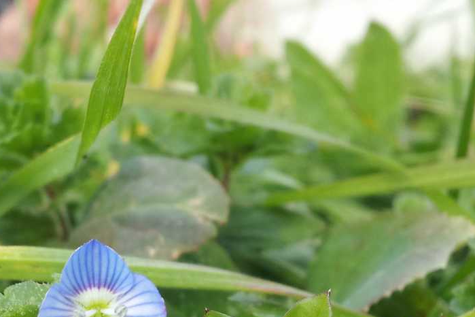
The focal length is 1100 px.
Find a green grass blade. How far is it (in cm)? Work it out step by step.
Position in the image: (231, 116)
Opposite edges: (50, 83), (405, 169)
Span in pixels = sqrt((405 - 50)^2 + (169 - 83)^2) = 365 px
Real span: about 3.9 cm
Distance = focal length * real span / span in pixels = 1100 * 3.9 / 365 = 11.8 cm
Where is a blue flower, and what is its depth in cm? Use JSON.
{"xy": [100, 313], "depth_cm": 7.7}
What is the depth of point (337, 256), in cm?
11.9
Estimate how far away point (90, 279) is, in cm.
7.7
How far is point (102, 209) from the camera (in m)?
0.11
